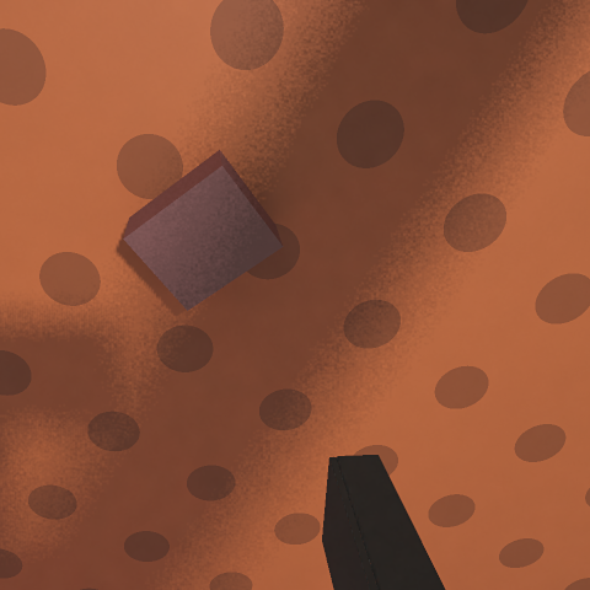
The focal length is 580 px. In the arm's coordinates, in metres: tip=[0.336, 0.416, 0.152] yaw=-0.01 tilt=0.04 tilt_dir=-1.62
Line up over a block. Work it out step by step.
Block: at (203, 231)
Going straight down, the gripper lands at: (173, 257)
Gap right in the image ≈ 0.011 m
Gap up in the image ≈ 0.009 m
Image right, in the arm's axes = (cos(yaw), sin(yaw)) = (cos(-0.01), sin(-0.01)) = (1.000, -0.010)
Image up, in the arm's axes = (-sin(yaw), cos(yaw)) = (0.010, 1.000)
Move = gap right * image right + gap up * image up = 0.011 * (1.000, -0.010) + 0.009 * (0.010, 1.000) = (0.011, 0.009) m
Goal = tip + move = (0.336, 0.416) + (0.011, 0.009) = (0.347, 0.425) m
Distance to move = sqrt(0.011^2 + 0.009^2) = 0.014 m
Lined up already (within 0.02 m)? 0.014 < 0.02, so yes
